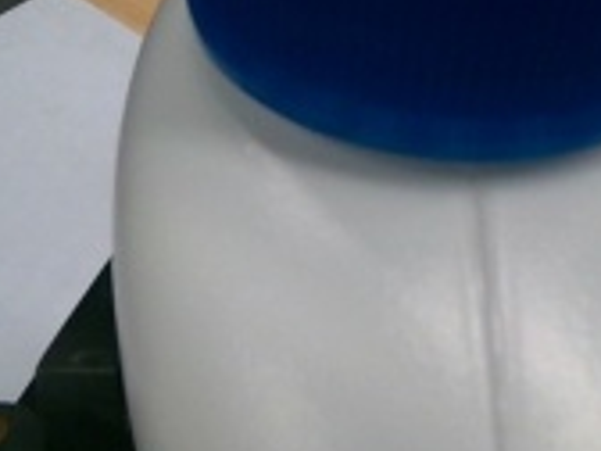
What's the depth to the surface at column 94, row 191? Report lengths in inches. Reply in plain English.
The estimated depth of the surface at column 94, row 191 from the camera is 14.3 in.
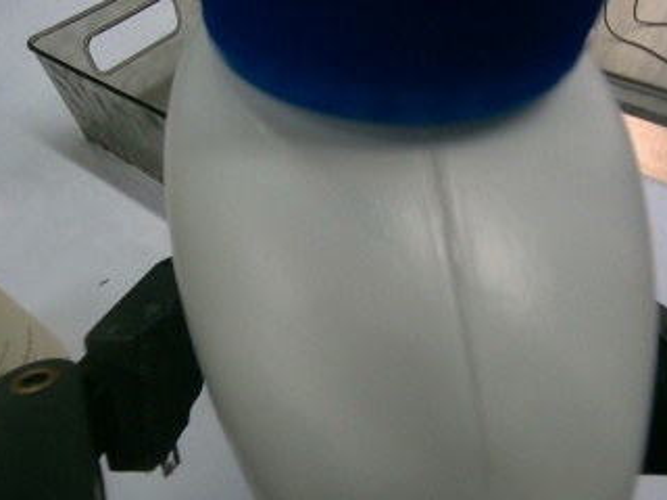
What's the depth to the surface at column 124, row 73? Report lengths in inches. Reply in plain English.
The estimated depth of the surface at column 124, row 73 from the camera is 11.4 in.
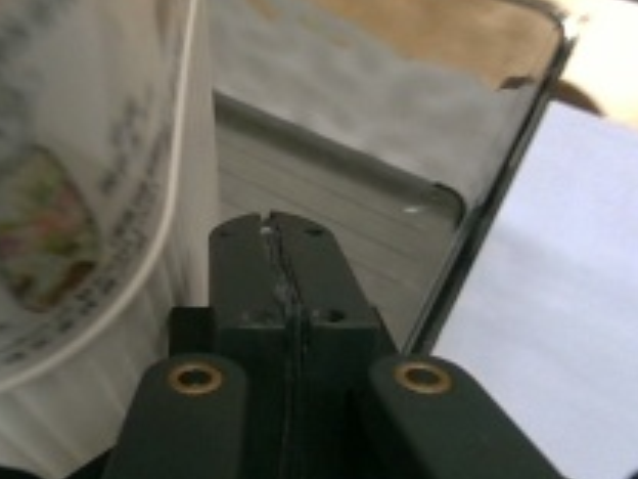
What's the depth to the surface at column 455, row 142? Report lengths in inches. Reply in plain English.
The estimated depth of the surface at column 455, row 142 from the camera is 8.2 in.
